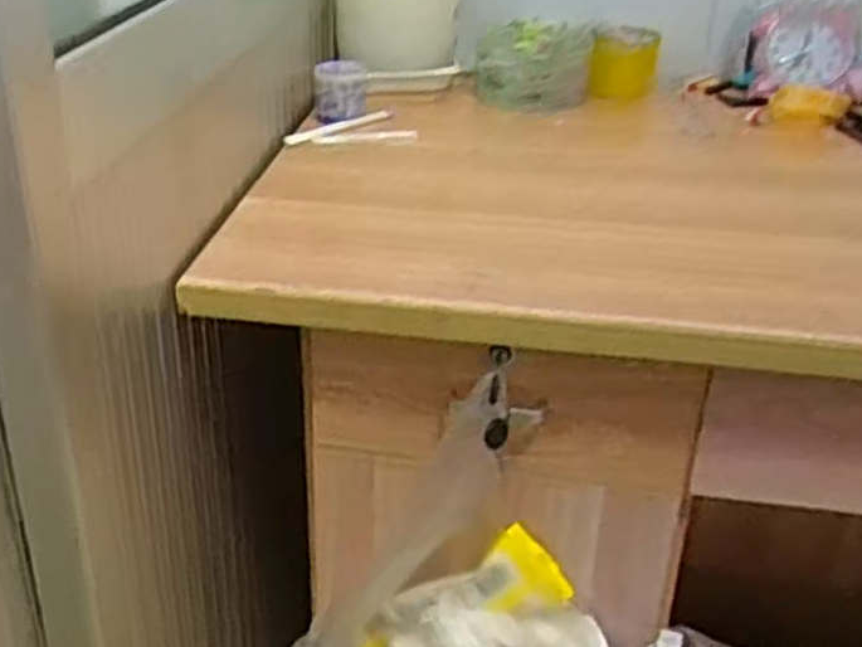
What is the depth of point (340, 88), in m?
0.966
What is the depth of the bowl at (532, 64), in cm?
104.5
